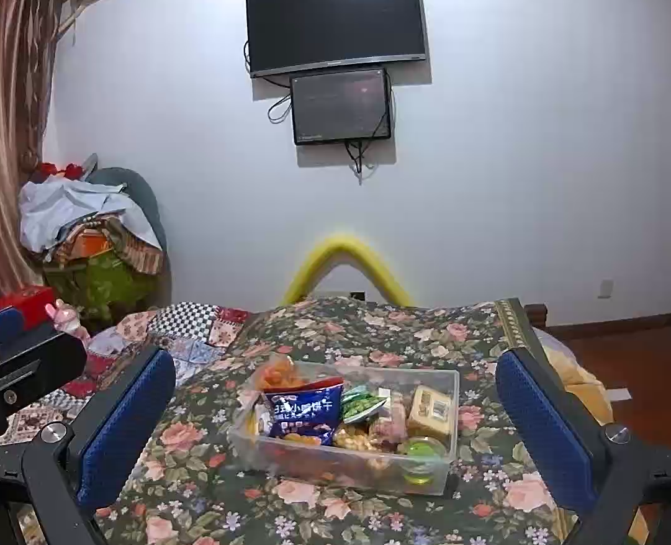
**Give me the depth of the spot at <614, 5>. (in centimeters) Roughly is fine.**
106 centimeters

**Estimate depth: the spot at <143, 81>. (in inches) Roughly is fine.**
62 inches

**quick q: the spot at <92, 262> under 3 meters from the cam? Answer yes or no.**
yes

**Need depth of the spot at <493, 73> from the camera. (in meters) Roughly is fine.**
1.32 meters

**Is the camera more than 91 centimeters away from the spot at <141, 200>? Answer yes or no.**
yes

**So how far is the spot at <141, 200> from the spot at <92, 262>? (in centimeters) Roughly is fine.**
40 centimeters

